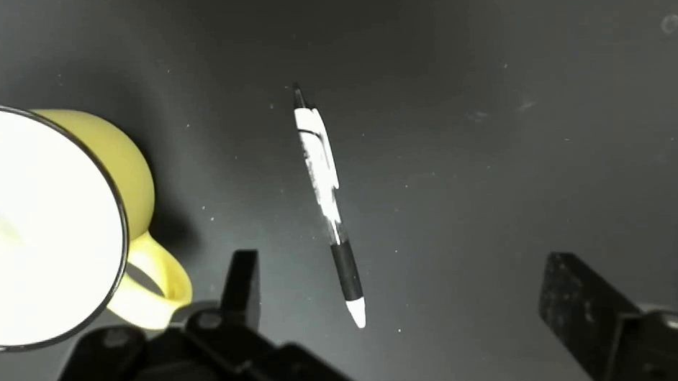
point 358,349 distance from viewpoint: 32 cm.
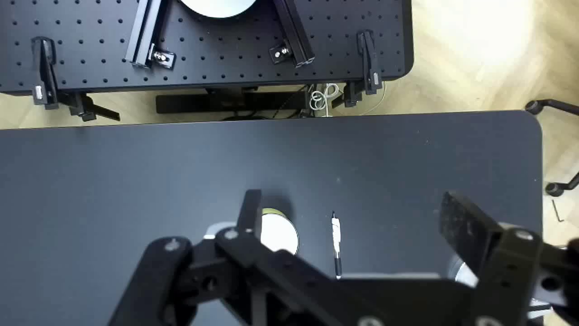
point 31,247 distance from viewpoint: 58 cm.
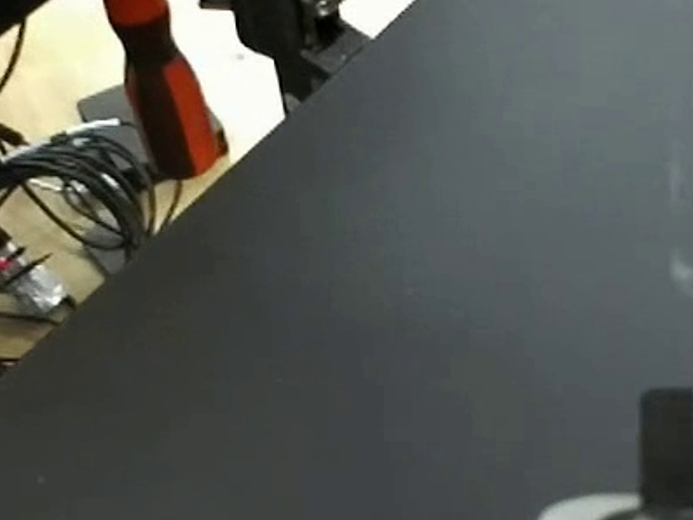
point 51,128 distance from viewpoint: 145 cm.
